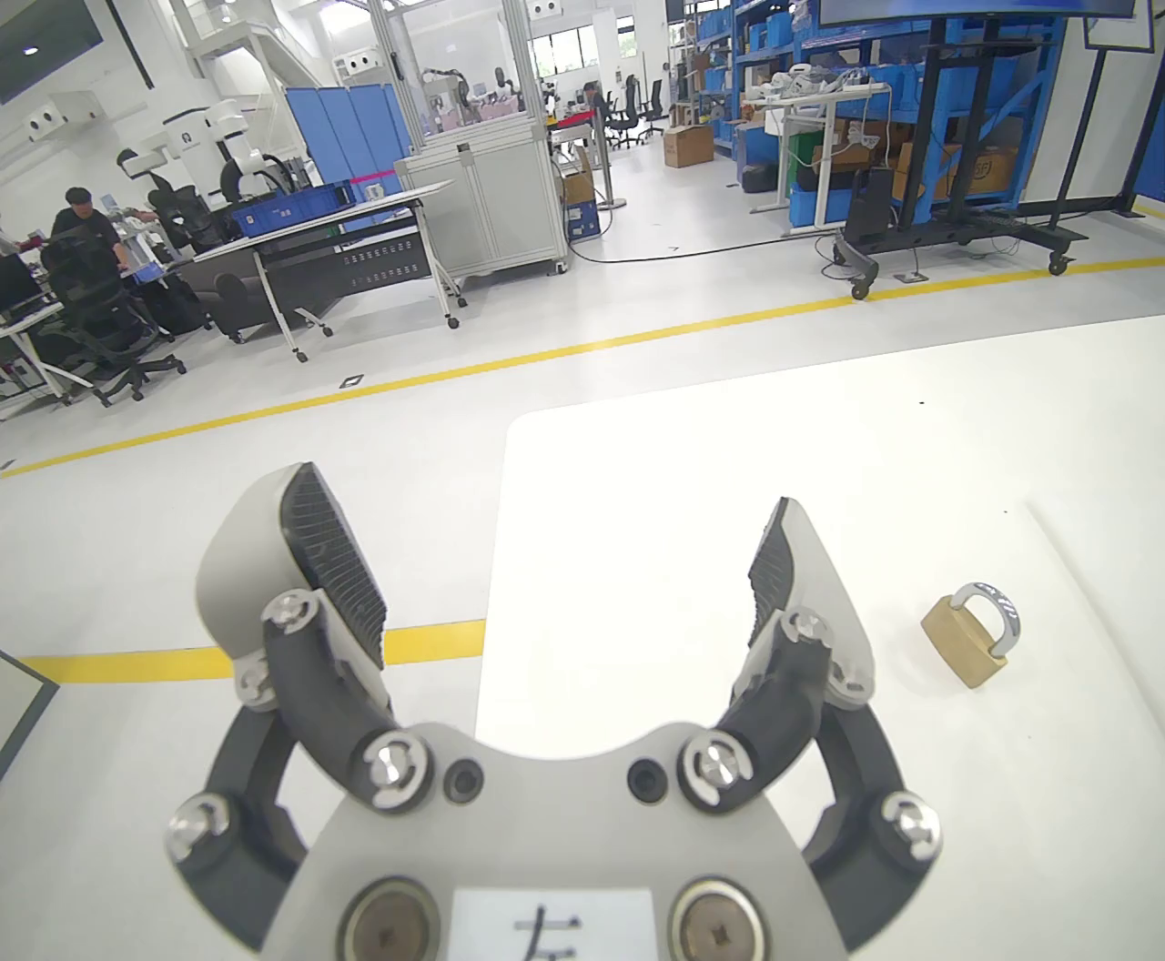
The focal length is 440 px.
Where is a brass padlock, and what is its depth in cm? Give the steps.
Position in the image: (952, 629)
Endpoints: (950, 595), (1003, 665)
Size in pixels = sqrt((1003 - 950)**2 + (665 - 595)**2) = 88 px
Actual size ~ 4.3 cm
Distance = focal length * actual size / size in pixels = 440 * 4.3 / 88 = 21.5 cm
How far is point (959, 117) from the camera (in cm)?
193.0
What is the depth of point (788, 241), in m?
2.612
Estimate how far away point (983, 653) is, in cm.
22.0
